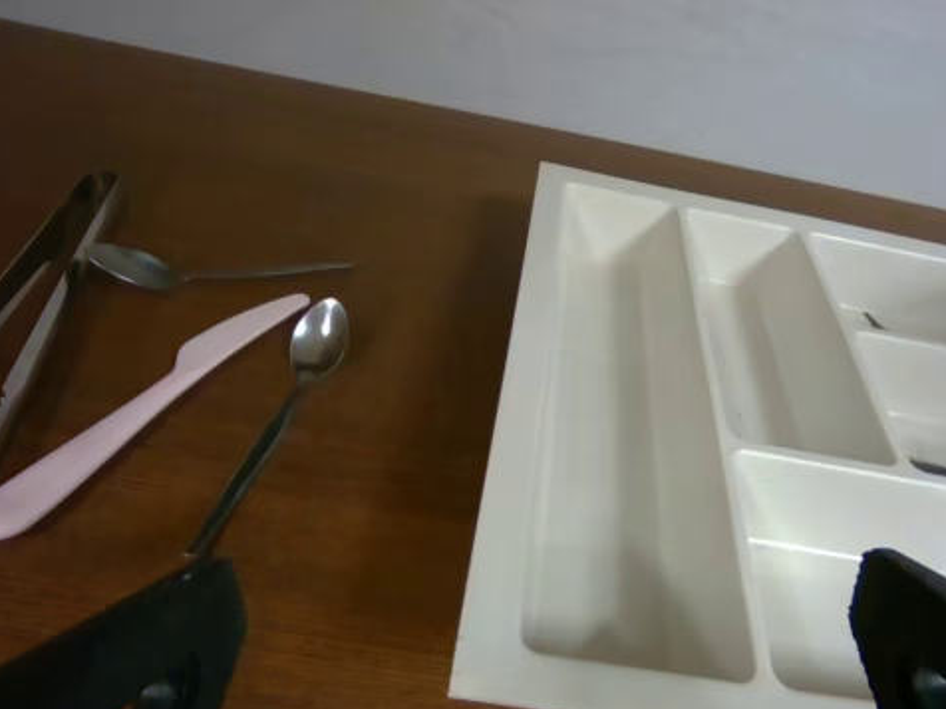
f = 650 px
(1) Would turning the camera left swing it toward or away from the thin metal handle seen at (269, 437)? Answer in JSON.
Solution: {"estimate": "toward"}
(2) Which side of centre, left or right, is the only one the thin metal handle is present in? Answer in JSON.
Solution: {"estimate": "left"}
